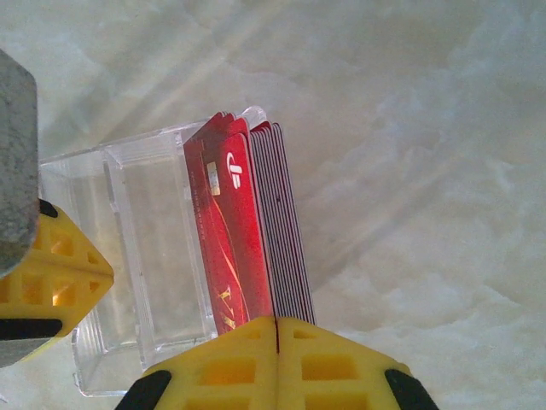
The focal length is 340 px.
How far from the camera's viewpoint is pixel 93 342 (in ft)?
0.620

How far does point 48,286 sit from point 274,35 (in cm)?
15.6

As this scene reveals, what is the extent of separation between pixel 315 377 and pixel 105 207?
0.158 meters

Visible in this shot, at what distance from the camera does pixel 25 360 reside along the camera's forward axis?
0.192 meters

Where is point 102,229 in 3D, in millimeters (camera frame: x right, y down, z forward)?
(-95, 12, 186)

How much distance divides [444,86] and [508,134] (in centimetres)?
4.2

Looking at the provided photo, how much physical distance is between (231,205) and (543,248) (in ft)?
0.557

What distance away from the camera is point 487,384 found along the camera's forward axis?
17.9 cm

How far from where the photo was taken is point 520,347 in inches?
7.00

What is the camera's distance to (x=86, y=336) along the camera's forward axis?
18.9 cm

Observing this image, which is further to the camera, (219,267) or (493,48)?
(493,48)

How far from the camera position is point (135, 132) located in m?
0.184

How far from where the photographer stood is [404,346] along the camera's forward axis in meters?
0.181

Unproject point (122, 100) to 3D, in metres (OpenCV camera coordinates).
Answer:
(-0.083, -0.059, 0.183)

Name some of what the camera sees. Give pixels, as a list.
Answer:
- clear plastic case (141, 257)

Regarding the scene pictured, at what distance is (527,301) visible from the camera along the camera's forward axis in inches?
6.96

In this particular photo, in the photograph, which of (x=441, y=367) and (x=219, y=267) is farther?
(x=441, y=367)
